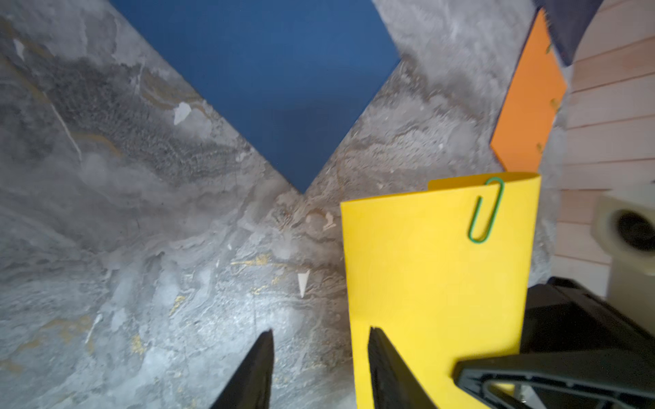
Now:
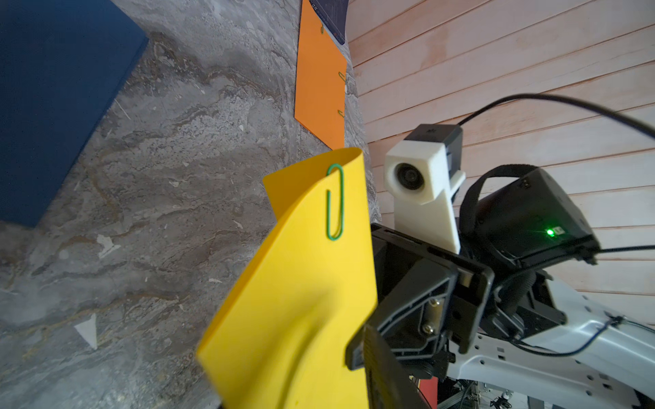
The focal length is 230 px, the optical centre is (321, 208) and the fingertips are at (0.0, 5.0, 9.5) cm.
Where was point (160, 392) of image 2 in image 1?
[322, 355]
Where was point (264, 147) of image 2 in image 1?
[453, 170]
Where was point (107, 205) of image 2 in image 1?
[338, 190]
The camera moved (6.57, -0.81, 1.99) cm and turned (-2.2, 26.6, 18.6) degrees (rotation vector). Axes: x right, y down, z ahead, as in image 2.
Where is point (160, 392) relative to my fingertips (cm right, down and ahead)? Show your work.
In image 1: (322, 355)
Lens distortion: small
With the camera's turn undone = (322, 355) rotated by (2.2, -26.6, -18.6) degrees = (261, 361)
Parallax in x = 261 − 160 = 101 px
Pixels from centre = 261 − 321 = -60 px
Depth = (focal length × move right − pixels from centre × move ahead) ÷ parallax = (230 × 6.57 − (-60) × 1.99) ÷ 101 = (1511.1 − (-119.4)) ÷ 101 = 1630.5 ÷ 101 = 16.1 cm
Right of the camera ≈ -11.4 cm
Down from the camera ≈ 12.1 cm
From the fingertips = (right, down, depth) − fingertips = (-11.4, 12.1, 16.1) − (0.0, 5.0, 9.5) = (-11.4, 7.1, 6.6) cm
If I closed now, would that point be between the fingertips? no
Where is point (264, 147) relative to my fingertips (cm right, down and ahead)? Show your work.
In image 1: (453, 170)
Lens distortion: small
With the camera's turn undone = (453, 170) rotated by (2.2, -26.6, -18.6) degrees = (319, 146)
Parallax in x = 319 − 264 = 55 px
Pixels from centre = 319 − 321 = -2 px
Depth = (focal length × move right − pixels from centre × move ahead) ÷ parallax = (230 × 6.57 − (-2) × 1.99) ÷ 55 = (1511.1 − (-3.98)) ÷ 55 = 1515.08 ÷ 55 = 27.5 cm
Right of the camera ≈ -6.9 cm
Down from the camera ≈ -6.9 cm
From the fingertips = (right, down, depth) − fingertips = (-6.9, -6.9, 27.5) − (0.0, 5.0, 9.5) = (-6.9, -11.9, 18.0) cm
If I closed now, would that point be between the fingertips? no
